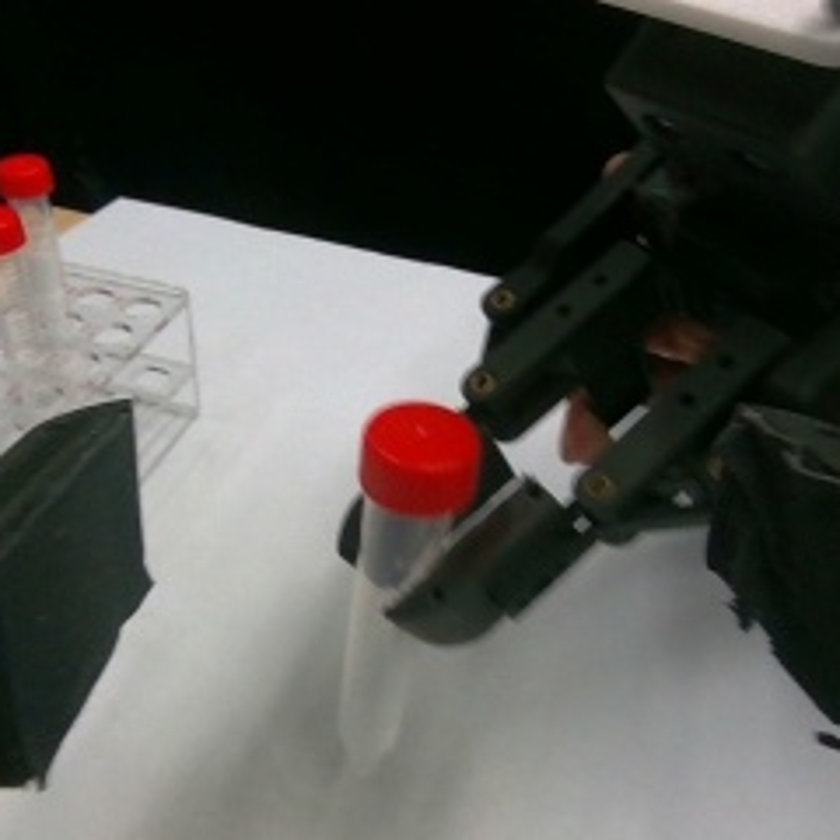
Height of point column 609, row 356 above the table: 14.5cm
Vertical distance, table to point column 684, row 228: 17.9cm
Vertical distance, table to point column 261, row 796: 0.0cm
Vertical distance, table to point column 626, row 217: 17.3cm
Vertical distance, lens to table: 24.4cm
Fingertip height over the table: 16.8cm
